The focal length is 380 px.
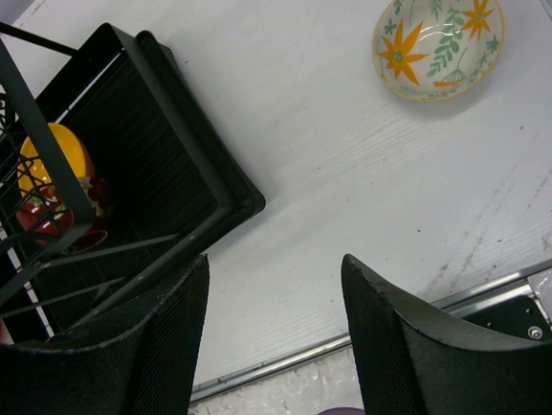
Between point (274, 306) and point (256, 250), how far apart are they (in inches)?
3.02

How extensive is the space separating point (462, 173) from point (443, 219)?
54mm

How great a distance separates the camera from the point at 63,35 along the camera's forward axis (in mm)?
620

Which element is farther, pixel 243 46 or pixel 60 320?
pixel 60 320

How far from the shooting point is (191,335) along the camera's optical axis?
11.6 centimetres

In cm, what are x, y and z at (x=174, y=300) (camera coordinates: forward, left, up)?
(9.7, 2.6, -2.4)

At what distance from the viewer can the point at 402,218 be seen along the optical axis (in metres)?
0.43

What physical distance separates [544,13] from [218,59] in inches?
14.85

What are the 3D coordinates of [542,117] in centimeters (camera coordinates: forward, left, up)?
(37.7, -27.2, 9.2)

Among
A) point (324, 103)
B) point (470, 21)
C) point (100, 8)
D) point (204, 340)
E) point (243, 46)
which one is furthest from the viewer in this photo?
point (100, 8)

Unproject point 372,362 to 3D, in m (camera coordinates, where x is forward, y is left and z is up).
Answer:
(0.101, -0.026, -0.042)

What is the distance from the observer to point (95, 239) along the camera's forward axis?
19.97 inches

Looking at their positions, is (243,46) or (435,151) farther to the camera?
(243,46)

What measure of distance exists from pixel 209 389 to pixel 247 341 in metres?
0.10

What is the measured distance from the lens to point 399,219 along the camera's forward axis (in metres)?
0.43

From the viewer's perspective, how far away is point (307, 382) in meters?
0.48

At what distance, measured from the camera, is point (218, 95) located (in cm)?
51.6

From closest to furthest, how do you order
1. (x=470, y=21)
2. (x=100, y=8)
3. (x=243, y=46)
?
(x=470, y=21) < (x=243, y=46) < (x=100, y=8)

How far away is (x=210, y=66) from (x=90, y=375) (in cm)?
51.8

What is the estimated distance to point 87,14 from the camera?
1.966 ft

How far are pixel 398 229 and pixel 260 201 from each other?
169 mm

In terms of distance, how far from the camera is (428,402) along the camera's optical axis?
65 mm
